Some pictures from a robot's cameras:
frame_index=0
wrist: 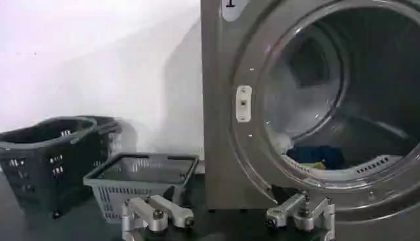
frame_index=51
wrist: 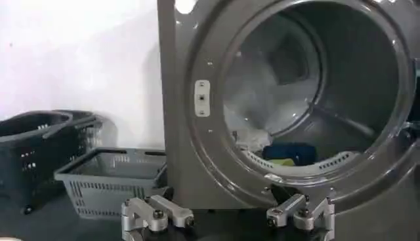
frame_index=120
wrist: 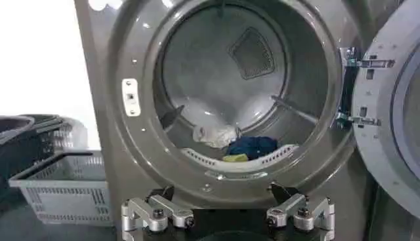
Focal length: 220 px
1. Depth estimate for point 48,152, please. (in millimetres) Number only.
127
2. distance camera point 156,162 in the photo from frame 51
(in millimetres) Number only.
124
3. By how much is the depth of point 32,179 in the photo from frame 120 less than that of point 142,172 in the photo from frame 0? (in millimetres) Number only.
25
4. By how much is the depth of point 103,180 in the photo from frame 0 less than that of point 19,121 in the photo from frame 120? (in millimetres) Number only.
23
